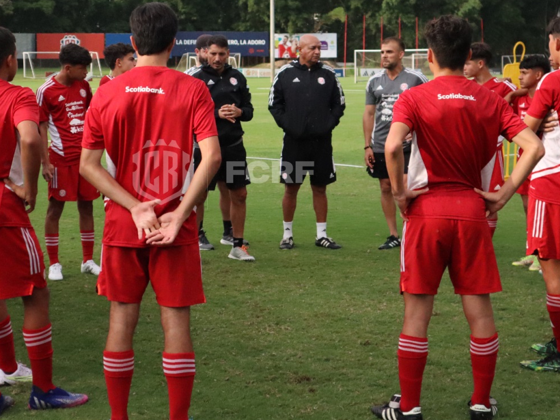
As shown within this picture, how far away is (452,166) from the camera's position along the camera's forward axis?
13.0 ft

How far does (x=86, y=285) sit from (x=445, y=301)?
115 inches

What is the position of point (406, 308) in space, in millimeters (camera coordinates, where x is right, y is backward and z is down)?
(633, -4135, 495)

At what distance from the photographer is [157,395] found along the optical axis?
14.7 feet

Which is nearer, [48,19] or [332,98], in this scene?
[332,98]

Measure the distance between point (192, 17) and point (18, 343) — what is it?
58.9 metres

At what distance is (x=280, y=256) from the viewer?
7.92m

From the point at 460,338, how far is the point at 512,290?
1.42 m

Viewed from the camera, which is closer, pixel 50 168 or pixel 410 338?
pixel 410 338

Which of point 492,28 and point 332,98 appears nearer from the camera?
point 332,98

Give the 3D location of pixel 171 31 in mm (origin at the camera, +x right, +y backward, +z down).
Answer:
(-509, -3764, -833)

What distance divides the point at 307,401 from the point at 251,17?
59.2 metres

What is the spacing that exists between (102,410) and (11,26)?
5833cm

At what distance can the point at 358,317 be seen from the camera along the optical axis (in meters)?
5.91

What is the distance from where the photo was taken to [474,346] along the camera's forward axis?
4097 millimetres

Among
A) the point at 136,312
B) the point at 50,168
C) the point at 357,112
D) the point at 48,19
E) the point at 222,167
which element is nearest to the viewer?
the point at 136,312

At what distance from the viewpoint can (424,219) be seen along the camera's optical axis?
13.2 feet

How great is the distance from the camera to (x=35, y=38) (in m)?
54.4

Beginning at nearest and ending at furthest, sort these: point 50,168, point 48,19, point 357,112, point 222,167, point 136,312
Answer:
point 136,312 → point 50,168 → point 222,167 → point 357,112 → point 48,19

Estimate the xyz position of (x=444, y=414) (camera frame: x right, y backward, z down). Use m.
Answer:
(0.85, -4.26, 1.05)

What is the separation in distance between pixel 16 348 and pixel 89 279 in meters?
1.72

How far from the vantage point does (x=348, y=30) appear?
61.2m

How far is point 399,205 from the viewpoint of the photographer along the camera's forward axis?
4.11m
